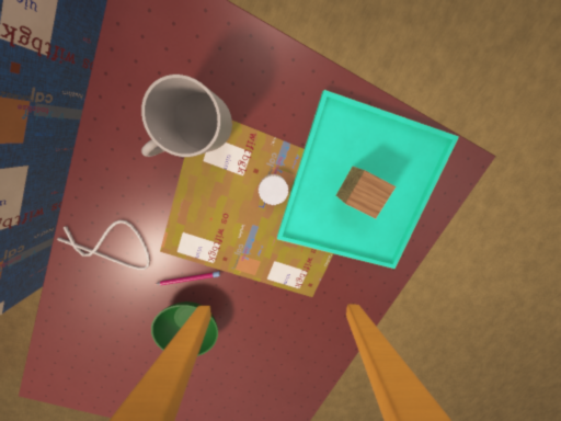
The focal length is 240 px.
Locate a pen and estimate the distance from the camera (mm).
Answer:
(189, 279), 443 mm

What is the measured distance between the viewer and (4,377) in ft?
5.036

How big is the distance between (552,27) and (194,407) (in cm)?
204.1

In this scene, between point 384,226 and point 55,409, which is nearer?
point 384,226

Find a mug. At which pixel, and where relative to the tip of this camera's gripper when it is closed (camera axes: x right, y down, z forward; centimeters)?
[183, 117], offset (-14.8, -18.7, 25.8)

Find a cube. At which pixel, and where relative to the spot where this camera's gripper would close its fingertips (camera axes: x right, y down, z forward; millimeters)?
(365,192), offset (128, -72, 251)

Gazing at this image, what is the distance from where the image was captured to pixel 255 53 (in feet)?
1.142

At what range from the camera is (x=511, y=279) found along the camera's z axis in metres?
1.517

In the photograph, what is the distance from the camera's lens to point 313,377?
54.6cm

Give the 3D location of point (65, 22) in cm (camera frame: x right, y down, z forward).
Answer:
(-44.1, -38.5, 48.7)

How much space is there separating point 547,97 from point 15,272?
7.390 feet

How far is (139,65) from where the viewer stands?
345 mm

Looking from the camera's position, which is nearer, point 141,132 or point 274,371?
point 141,132

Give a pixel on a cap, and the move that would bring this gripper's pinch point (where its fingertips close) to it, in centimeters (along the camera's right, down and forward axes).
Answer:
[273, 189], offset (-1.1, -8.0, 28.2)

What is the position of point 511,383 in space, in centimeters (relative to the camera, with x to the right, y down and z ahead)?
(175.6, 131.4, 180.7)

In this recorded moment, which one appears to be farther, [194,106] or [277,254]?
[277,254]

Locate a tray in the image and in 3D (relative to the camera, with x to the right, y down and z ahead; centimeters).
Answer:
(377, 152), at (16.2, -9.6, 39.7)

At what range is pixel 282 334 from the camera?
0.505 m

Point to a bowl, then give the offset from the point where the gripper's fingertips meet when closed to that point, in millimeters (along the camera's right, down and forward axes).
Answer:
(175,320), offset (-208, 176, 369)

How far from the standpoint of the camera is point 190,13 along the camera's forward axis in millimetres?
330

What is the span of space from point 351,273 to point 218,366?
1.167 feet

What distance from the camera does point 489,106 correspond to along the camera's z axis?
1.194 m

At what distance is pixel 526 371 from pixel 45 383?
9.164 feet
